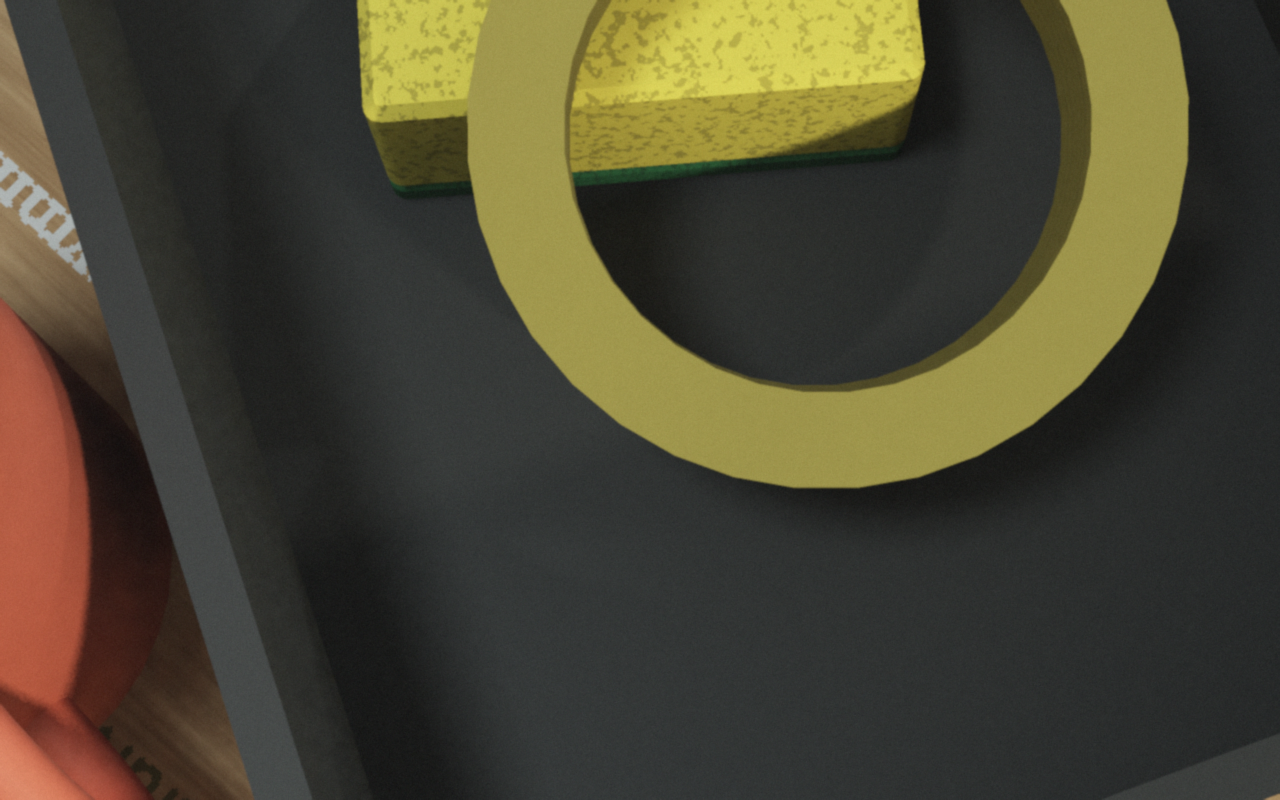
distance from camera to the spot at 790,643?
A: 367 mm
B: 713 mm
A: 367 mm
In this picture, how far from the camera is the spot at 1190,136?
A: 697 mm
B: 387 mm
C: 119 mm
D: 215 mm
B: 387 mm
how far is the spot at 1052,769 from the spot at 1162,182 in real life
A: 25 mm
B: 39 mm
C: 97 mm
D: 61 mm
C: 97 mm
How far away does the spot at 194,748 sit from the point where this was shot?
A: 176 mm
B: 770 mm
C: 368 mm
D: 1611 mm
C: 368 mm
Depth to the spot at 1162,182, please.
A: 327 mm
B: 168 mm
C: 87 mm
A: 327 mm
